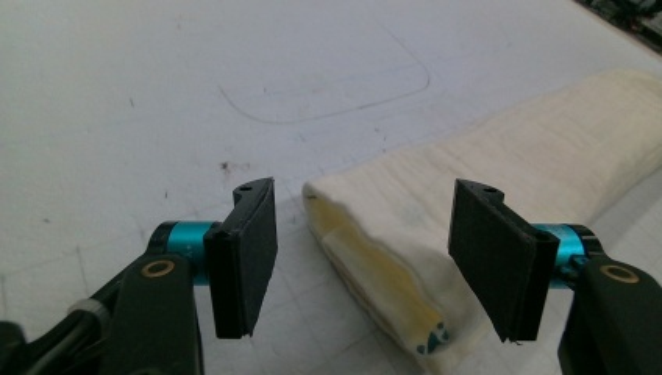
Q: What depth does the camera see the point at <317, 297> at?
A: About 0.13 m
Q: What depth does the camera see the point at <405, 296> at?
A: About 0.09 m
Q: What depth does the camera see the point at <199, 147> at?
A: About 0.15 m
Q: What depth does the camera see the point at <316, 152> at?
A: About 0.17 m
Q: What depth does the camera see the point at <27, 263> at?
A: About 0.11 m
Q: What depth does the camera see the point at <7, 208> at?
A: About 0.12 m
